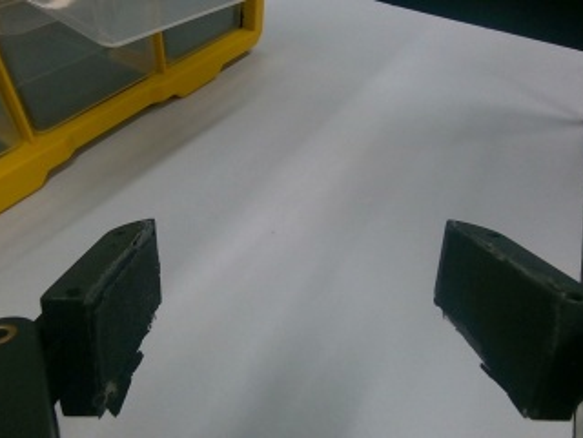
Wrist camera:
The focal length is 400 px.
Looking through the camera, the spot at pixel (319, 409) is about 18.3cm away.
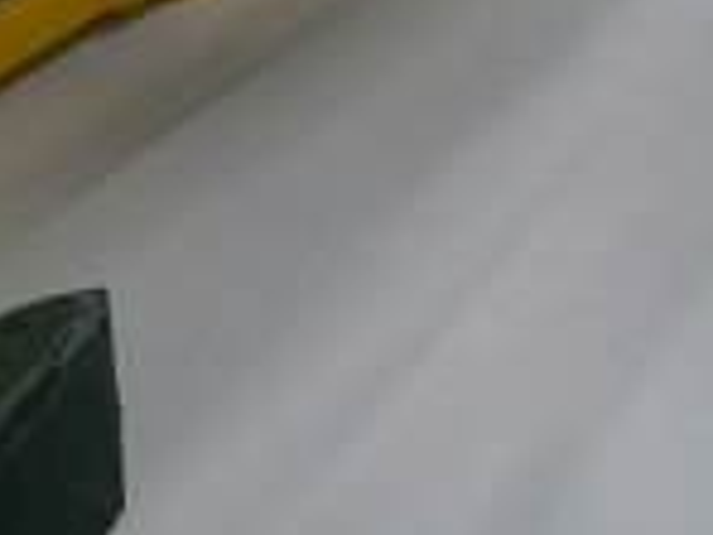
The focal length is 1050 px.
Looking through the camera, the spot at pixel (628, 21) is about 36.1cm away.
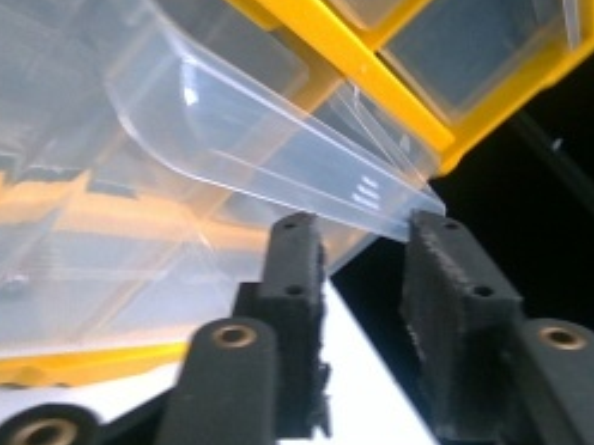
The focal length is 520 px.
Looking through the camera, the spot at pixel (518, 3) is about 23.9cm away.
